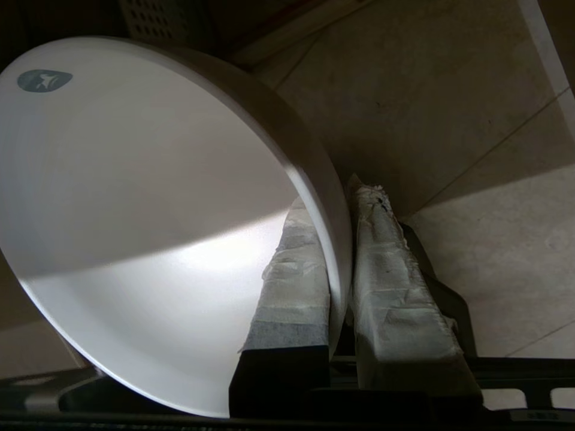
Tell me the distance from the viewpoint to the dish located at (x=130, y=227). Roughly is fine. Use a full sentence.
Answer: From the look of it, the dish located at (x=130, y=227) is 142 mm from the camera.
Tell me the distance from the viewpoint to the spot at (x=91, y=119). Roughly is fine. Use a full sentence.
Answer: From the look of it, the spot at (x=91, y=119) is 115 mm from the camera.
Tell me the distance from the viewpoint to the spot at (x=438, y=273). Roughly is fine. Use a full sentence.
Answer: From the look of it, the spot at (x=438, y=273) is 687 mm from the camera.
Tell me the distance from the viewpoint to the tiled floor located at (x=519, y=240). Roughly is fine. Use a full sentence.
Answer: From the look of it, the tiled floor located at (x=519, y=240) is 617 mm from the camera.
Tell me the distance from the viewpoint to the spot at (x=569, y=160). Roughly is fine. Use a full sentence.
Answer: From the look of it, the spot at (x=569, y=160) is 552 mm from the camera.
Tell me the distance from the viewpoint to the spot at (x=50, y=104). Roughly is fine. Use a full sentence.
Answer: From the look of it, the spot at (x=50, y=104) is 104 mm from the camera.
